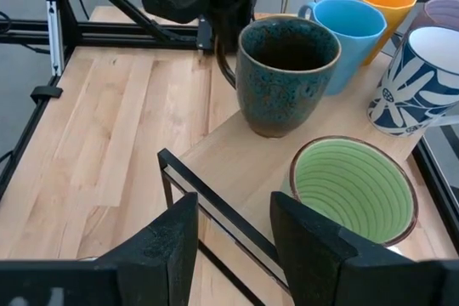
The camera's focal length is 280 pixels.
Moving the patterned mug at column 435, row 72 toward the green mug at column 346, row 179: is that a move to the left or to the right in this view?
left
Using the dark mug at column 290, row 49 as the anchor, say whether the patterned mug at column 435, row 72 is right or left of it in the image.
right
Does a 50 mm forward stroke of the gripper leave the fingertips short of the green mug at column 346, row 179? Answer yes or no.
yes
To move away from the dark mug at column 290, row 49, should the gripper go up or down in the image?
down
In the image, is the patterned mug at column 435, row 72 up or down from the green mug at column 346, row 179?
up
